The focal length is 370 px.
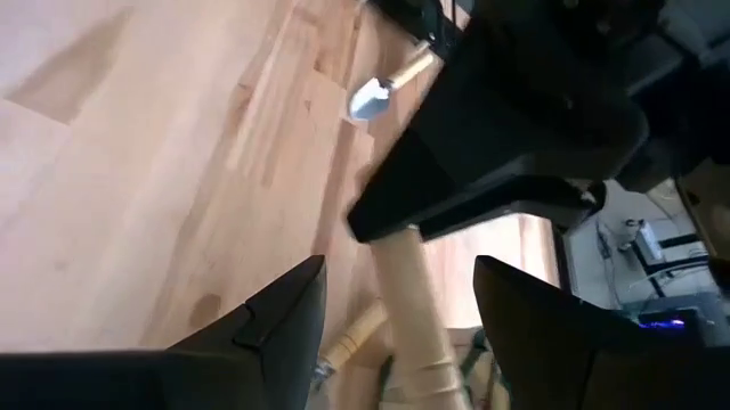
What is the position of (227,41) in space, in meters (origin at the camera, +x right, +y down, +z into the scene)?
(-0.130, -0.147, 0.329)

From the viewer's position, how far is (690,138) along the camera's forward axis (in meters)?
0.108

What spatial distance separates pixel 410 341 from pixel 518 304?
0.041m

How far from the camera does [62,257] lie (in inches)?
8.10

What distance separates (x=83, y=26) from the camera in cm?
25.6

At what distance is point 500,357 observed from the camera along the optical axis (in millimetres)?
90

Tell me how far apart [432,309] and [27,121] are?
26.1cm

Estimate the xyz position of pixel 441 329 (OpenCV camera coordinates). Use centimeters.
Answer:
(2.1, 3.7, 10.9)

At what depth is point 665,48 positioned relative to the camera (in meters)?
0.084

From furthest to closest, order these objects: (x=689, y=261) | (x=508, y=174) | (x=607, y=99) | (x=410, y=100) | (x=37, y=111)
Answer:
1. (x=689, y=261)
2. (x=410, y=100)
3. (x=37, y=111)
4. (x=508, y=174)
5. (x=607, y=99)

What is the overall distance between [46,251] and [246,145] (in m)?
0.149

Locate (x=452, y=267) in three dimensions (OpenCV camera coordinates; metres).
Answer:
(0.089, 0.069, 0.414)

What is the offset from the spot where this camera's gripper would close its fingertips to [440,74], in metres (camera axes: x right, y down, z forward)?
(0.010, -0.059, 0.004)

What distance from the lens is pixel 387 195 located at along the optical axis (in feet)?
0.383

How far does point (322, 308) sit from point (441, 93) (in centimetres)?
7.2

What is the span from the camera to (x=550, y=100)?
0.097 m

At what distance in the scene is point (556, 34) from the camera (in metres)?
0.090

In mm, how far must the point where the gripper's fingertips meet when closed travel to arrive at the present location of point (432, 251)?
301

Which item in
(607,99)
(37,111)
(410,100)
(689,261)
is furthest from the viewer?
(689,261)

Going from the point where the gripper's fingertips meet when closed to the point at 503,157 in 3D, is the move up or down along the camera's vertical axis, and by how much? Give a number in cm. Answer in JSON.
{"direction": "up", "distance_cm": 3.2}

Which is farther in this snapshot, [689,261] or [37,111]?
[689,261]

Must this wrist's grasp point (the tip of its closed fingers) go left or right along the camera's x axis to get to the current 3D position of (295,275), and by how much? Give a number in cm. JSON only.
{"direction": "left", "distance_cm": 2.9}

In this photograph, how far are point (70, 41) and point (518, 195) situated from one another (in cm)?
30.2

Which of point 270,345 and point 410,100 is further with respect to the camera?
point 410,100

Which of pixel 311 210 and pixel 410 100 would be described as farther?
pixel 410 100

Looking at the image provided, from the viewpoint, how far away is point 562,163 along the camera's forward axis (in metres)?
0.101

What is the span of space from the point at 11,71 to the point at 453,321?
399mm
